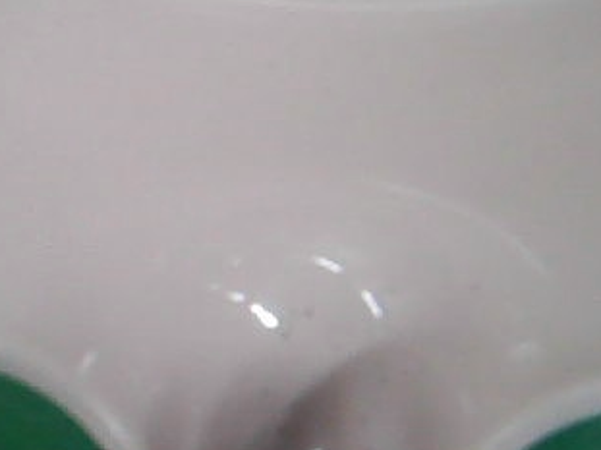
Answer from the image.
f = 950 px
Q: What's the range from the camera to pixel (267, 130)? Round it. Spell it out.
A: Twelve centimetres.
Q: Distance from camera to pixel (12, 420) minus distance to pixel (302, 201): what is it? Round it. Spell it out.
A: Eight centimetres.
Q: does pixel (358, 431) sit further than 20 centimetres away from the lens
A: No.
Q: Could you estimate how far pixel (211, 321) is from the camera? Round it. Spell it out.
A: Twelve centimetres.
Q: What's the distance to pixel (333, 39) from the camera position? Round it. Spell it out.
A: Twelve centimetres.
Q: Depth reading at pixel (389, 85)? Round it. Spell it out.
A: Twelve centimetres.
